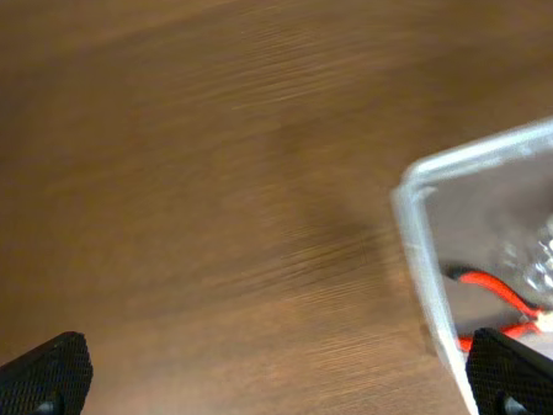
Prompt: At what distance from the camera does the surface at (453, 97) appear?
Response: 35.9 cm.

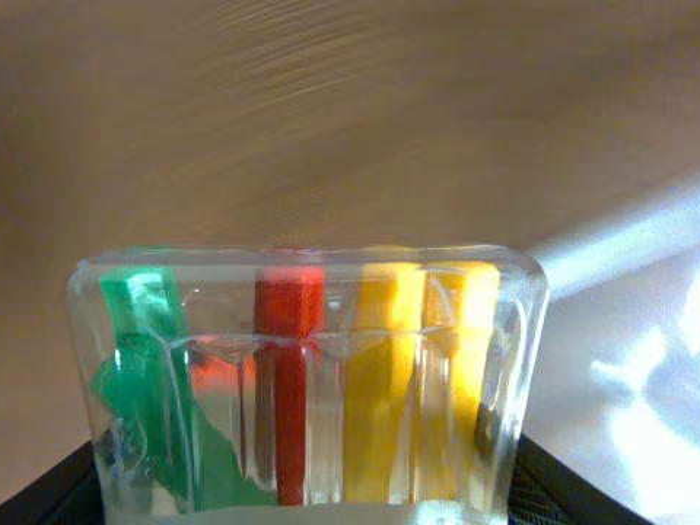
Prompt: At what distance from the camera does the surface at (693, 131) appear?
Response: 27.1 cm.

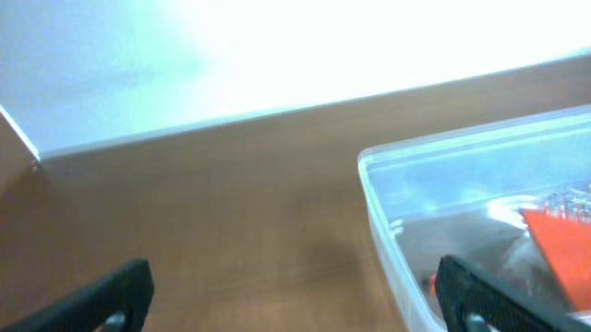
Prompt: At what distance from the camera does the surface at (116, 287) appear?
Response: 7.7 cm.

